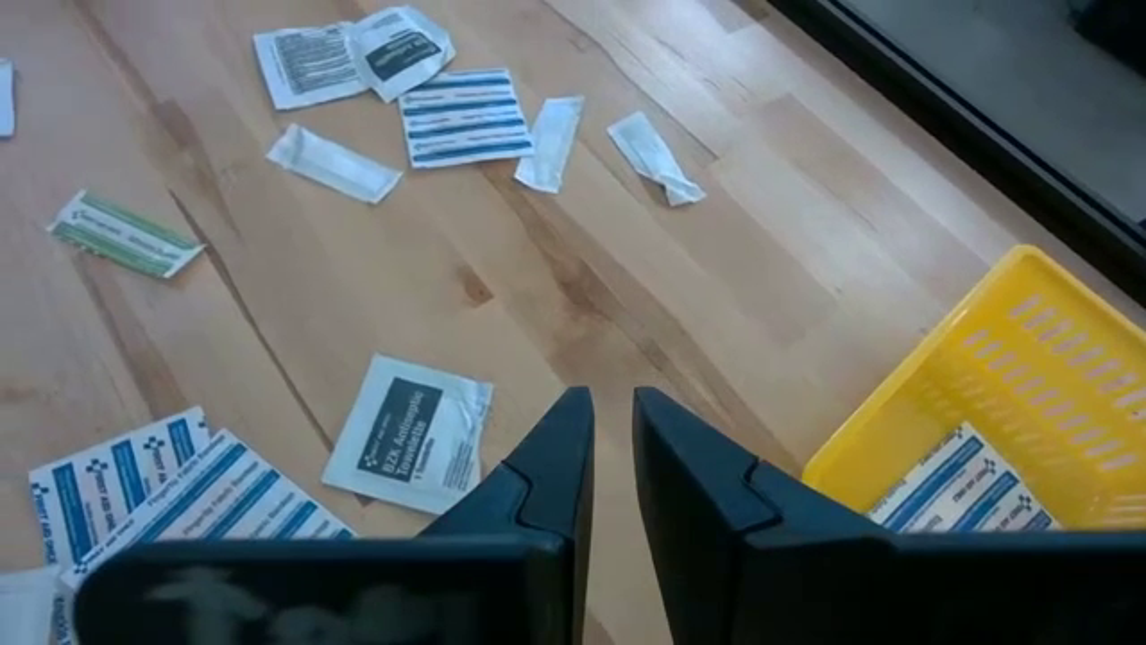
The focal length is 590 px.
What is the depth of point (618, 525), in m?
0.21
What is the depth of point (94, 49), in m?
0.28
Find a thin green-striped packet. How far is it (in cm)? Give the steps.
Position in the image: (104, 230)
Opposite edges: (116, 260), (136, 216)
Span in pixels = √((136 - 116)² + (260 - 216)²) = 48 px
True span ≈ 2.1 cm
Depth = focal length × true span / span in pixels = 590 × 2.1 / 48 = 25.8 cm
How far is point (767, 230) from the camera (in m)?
0.29
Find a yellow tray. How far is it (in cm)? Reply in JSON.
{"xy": [1025, 368], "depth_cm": 24.7}
